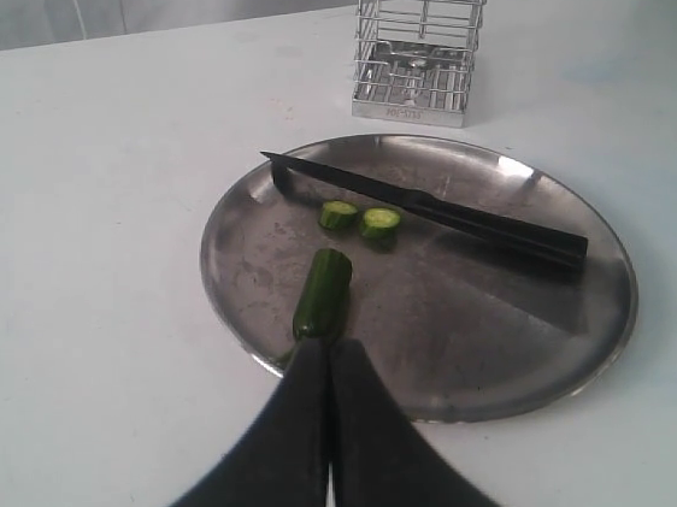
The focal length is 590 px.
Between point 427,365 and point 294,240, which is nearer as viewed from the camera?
point 427,365

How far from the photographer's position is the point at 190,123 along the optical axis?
1.667 ft

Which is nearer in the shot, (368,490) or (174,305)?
(368,490)

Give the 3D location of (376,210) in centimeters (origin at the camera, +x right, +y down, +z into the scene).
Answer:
(2.5, -2.9, 39.2)

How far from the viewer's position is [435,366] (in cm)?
30.5

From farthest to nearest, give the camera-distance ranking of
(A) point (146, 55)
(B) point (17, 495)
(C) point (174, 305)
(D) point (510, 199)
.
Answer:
1. (A) point (146, 55)
2. (D) point (510, 199)
3. (C) point (174, 305)
4. (B) point (17, 495)

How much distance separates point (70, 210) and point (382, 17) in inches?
19.79

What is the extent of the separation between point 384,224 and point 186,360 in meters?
0.151

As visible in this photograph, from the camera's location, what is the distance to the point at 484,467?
0.267 m

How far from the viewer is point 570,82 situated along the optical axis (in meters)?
0.612

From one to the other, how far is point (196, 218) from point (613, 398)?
26.4 cm

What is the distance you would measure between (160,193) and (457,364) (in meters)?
0.239

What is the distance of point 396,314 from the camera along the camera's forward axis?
1.086 feet

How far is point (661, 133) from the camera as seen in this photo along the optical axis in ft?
1.736

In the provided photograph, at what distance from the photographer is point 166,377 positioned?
0.961ft

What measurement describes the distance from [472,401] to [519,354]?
43 millimetres

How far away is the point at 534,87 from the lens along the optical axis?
23.59 inches

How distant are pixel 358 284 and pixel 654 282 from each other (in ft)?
0.595

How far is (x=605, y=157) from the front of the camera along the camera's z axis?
491 millimetres

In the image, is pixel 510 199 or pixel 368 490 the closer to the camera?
pixel 368 490

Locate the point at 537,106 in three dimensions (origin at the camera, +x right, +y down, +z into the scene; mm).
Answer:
(188, -139, 563)

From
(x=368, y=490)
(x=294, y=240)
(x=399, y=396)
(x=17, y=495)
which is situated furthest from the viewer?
(x=294, y=240)

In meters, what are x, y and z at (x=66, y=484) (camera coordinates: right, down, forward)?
(-0.113, 0.096, 0.250)
